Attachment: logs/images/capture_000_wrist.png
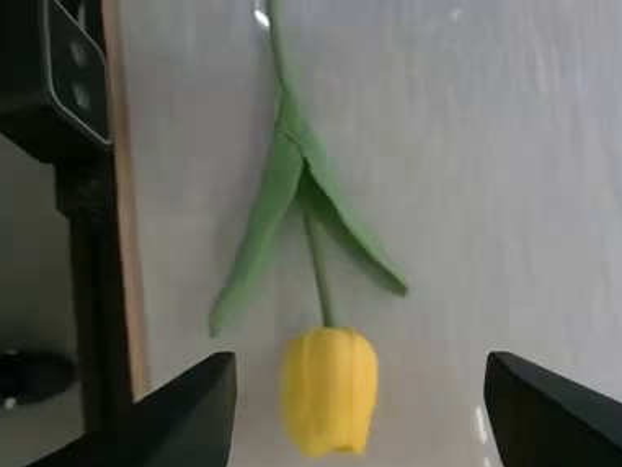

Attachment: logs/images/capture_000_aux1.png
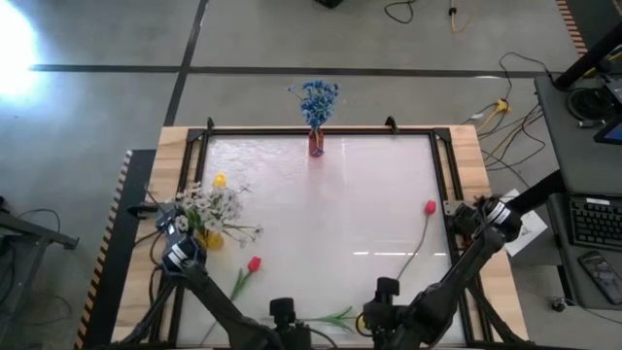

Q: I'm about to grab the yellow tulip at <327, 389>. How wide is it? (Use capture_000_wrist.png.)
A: approx. 3.3 centimetres
